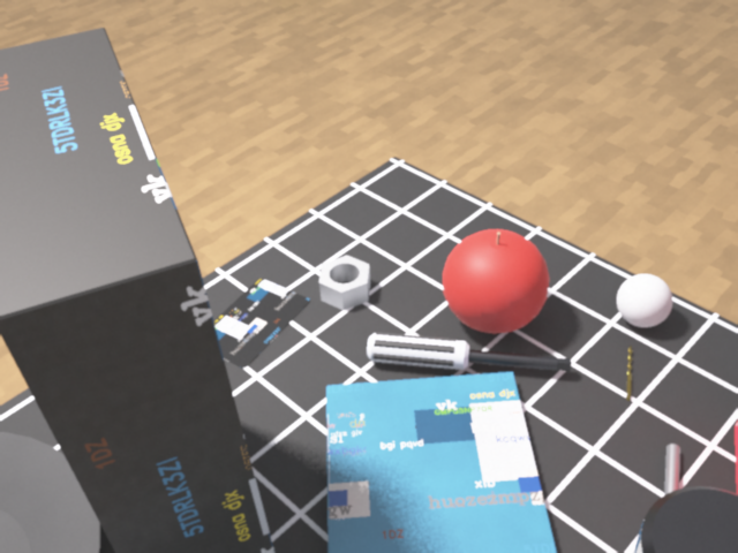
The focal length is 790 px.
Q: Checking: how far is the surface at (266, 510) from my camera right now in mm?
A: Looks like 505 mm.
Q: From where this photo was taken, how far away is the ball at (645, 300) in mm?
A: Close to 580 mm.
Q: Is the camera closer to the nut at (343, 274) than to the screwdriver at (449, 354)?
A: no
